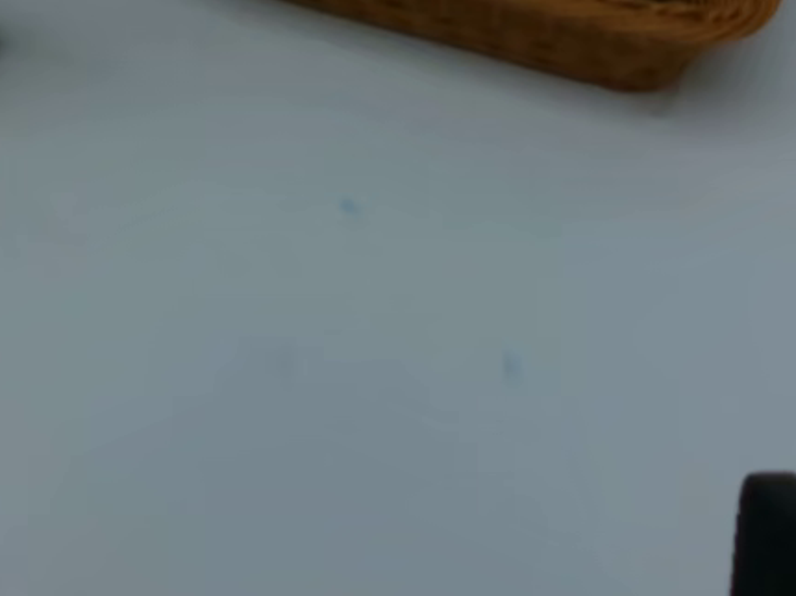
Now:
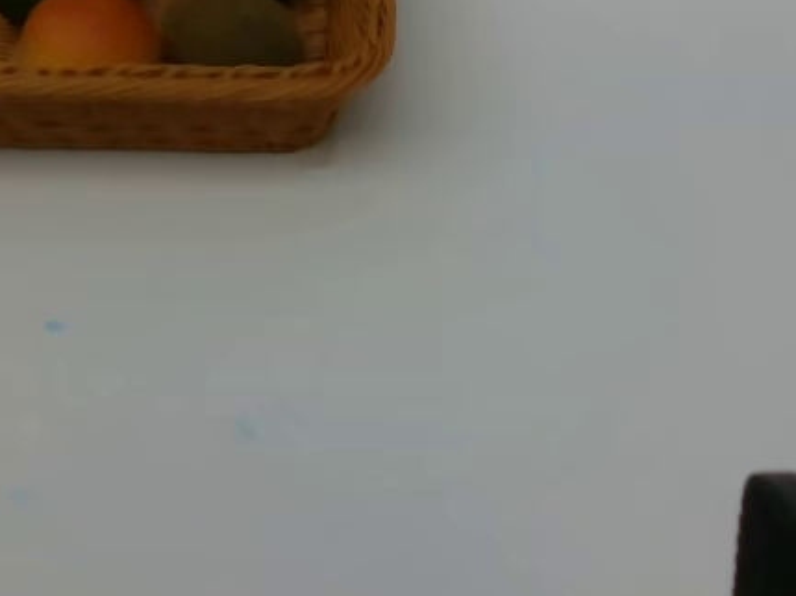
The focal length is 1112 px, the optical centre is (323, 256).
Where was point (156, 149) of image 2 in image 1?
[490, 52]
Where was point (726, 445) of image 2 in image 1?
out of view
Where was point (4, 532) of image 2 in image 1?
[262, 384]
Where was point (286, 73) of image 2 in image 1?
[653, 7]
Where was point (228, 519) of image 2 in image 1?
[471, 441]
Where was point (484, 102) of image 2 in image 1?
out of view
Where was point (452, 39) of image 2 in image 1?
out of view
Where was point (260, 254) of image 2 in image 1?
[568, 188]
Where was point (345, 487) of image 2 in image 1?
[596, 448]
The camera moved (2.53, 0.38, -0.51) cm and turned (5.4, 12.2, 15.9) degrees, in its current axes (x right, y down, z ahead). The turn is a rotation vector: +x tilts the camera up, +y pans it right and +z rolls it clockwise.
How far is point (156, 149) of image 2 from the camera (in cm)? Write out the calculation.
Match in image 1: (490, 52)
Lens distortion: small
With the camera's turn undone = (490, 52) rotated by (-5.4, -12.2, -15.9) degrees = (207, 154)
Parallax in x = 207 − 156 = 51 px
Pixels from centre = 207 − 323 = -116 px
Depth = (focal length × move right − pixels from centre × move ahead) / parallax = (1112 × 2.53 − (-116) × (-0.51)) / 51 = (2813.36 − 59.16) / 51 = 2754.2 / 51 = 54.0 cm
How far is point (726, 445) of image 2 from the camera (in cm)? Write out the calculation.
Match in image 1: out of view, so can't triangulate
Depth by eye ≈ 43.0 cm
